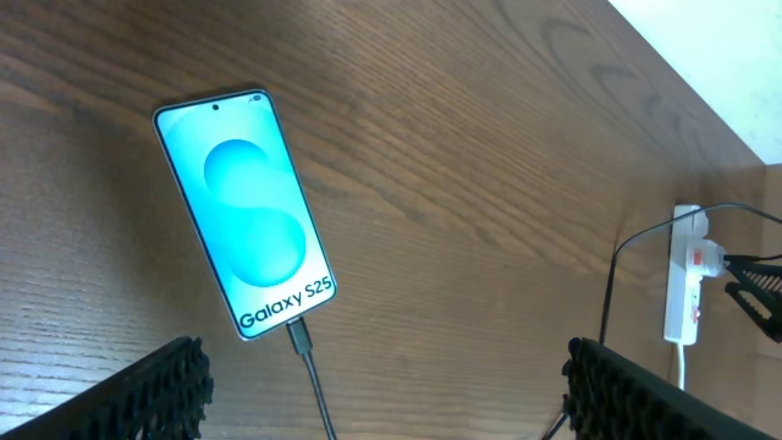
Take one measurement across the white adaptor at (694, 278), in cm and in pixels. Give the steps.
True size: about 19.7 cm
Opposite edges: (690, 343), (700, 213)
Size in the image = sqrt((700 - 690)^2 + (343 - 213)^2) = 130 px
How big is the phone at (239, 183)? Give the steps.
True size: about 14.5 cm
Opposite edges: (207, 99), (291, 318)
Size in the image = sqrt((291 - 207)^2 + (318 - 99)^2) = 235 px
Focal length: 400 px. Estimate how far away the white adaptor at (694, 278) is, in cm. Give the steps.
Depth = focal length * true size / size in the image = 400 * 19.7 / 130 = 60.6 cm
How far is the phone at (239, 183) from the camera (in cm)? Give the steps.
Depth = focal length * true size / size in the image = 400 * 14.5 / 235 = 24.7 cm
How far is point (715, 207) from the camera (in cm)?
69.2
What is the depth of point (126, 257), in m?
0.22
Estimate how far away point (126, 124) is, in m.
0.22
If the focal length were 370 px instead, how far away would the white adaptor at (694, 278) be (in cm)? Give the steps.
Depth = focal length * true size / size in the image = 370 * 19.7 / 130 = 56.1 cm
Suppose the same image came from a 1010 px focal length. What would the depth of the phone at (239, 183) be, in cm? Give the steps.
Depth = focal length * true size / size in the image = 1010 * 14.5 / 235 = 62.3 cm
